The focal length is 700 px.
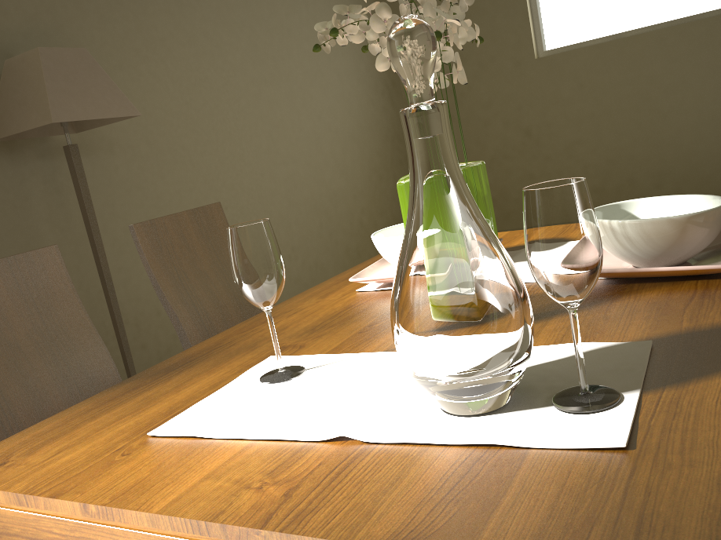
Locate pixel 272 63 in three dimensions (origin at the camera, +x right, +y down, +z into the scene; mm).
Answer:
(-653, -1538, 5195)

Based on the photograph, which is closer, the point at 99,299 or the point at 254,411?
the point at 254,411

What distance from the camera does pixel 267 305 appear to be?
1003 mm

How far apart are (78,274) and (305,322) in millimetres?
2674

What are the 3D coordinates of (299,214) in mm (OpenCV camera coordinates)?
(-466, -424, 5338)

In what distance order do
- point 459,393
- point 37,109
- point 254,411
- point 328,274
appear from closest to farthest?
point 459,393
point 254,411
point 37,109
point 328,274

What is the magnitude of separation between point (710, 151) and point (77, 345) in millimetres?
5606

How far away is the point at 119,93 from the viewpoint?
3.31 meters

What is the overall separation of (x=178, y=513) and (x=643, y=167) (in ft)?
19.9

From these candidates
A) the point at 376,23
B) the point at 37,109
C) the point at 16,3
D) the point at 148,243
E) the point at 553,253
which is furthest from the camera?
the point at 16,3

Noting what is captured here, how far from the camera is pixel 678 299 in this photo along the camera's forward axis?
3.36 feet

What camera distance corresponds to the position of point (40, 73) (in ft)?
9.94

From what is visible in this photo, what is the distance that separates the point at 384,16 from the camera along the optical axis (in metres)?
1.00

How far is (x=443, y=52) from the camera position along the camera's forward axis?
1003 mm

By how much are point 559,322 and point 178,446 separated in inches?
22.2

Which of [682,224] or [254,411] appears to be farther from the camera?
[682,224]

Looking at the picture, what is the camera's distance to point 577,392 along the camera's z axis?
75 cm

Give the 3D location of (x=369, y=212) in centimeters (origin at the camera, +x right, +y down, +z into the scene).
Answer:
(8, -52, 624)

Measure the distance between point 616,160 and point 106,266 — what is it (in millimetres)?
4537

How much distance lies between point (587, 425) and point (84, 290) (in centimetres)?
342

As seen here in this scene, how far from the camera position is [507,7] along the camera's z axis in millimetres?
6252

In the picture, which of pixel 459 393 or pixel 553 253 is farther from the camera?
pixel 459 393

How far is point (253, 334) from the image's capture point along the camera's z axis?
4.38ft
